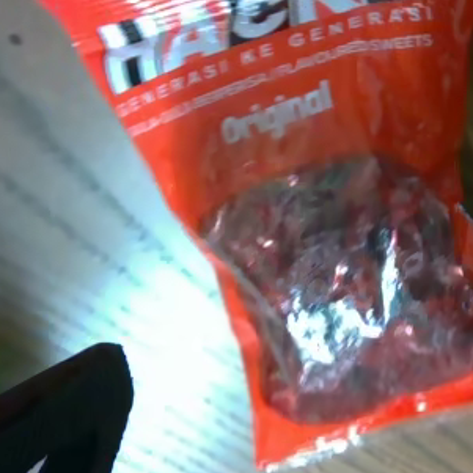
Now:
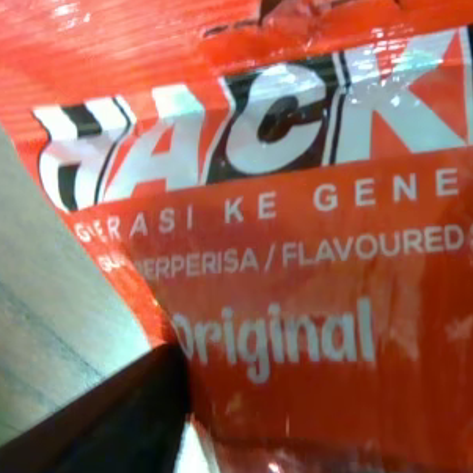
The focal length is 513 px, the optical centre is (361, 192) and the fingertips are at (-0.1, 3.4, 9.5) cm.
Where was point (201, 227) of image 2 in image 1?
[231, 69]
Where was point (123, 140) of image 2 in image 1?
[163, 39]
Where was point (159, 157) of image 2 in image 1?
[193, 42]
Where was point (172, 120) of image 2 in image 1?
[192, 24]
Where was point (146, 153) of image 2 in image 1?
[184, 41]
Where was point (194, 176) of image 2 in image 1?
[219, 46]
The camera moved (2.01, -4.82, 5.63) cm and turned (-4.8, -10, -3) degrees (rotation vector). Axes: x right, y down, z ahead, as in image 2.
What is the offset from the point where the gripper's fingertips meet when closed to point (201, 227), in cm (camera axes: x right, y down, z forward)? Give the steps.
Match in image 1: (231, 69)
Lens distortion: small
Corrected for the turn = (231, 69) rotated by (4.8, 10, 3) degrees = (329, 22)
Parallax in y = 22 - 227 = -205 px
Pixels from centre = 22 - 192 = -170 px
Depth = (focal length × move down - pixels from centre × move ahead) / parallax = (513 × (-4.82) - (-170) × 5.63) / (-205) = (-2472.66 - (-957.1)) / (-205) = -1515.56 / (-205) = 7.4 cm
Right of the camera = (x - centre x) × depth / focal length = (201 - 361) × 7.4 / 513 = -2.3 cm
Down from the camera = (y - centre y) × depth / focal length = (227 - 192) × 7.4 / 513 = 0.5 cm
Offset = (right, down, depth) - fingertips = (-2.3, 0.5, 7.4) - (-0.1, 3.4, 9.5) = (-2.2, -2.9, -2.1) cm
Between the fingers? no
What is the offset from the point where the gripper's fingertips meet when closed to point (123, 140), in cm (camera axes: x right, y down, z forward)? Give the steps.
Match in image 1: (163, 39)
Lens distortion: small
Corrected for the turn = (163, 39) rotated by (4.8, 10, 3) degrees = (265, -8)
Parallax in y = -8 - 140 = -148 px
Pixels from centre = -8 - 192 = -200 px
Depth = (focal length × move down - pixels from centre × move ahead) / parallax = (513 × (-4.82) - (-200) × 5.63) / (-148) = (-2472.66 - (-1126)) / (-148) = -1346.66 / (-148) = 9.1 cm
Right of the camera = (x - centre x) × depth / focal length = (123 - 361) × 9.1 / 513 = -4.2 cm
Down from the camera = (y - centre y) × depth / focal length = (140 - 192) × 9.1 / 513 = -0.9 cm
Offset = (right, down, depth) - fingertips = (-4.2, -0.9, 9.1) - (-0.1, 3.4, 9.5) = (-4.1, -4.3, -0.4) cm
Between the fingers? no
